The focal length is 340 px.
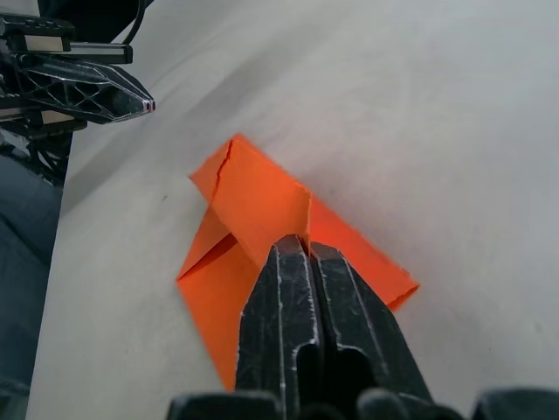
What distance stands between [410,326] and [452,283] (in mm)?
17

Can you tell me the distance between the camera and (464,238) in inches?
4.10

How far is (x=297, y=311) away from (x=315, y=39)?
0.616ft

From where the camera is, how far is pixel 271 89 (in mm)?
204

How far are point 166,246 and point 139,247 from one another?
0.080ft

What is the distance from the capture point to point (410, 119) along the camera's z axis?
14.0 cm

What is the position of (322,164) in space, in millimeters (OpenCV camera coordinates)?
(19, -19, 153)

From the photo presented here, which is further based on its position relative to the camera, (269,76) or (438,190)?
(269,76)

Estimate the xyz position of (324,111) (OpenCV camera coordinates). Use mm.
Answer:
(22, -47, 169)

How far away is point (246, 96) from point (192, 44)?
13.6cm

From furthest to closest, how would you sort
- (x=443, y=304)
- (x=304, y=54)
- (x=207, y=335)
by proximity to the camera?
1. (x=304, y=54)
2. (x=207, y=335)
3. (x=443, y=304)

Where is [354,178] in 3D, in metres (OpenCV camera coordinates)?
(0.031, -0.012, 0.140)

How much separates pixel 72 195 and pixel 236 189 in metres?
0.216

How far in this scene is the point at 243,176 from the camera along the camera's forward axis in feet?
0.470

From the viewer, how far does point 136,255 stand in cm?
19.6

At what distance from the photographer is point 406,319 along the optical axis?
0.100 meters

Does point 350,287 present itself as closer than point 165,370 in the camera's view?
Yes

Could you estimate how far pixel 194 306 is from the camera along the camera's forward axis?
0.499ft

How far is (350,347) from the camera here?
0.187 feet

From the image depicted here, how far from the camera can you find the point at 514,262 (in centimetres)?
9.3

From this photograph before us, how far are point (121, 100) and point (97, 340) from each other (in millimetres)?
126

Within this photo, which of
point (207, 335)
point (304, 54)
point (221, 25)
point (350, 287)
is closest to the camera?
point (350, 287)

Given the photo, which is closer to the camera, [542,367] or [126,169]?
[542,367]
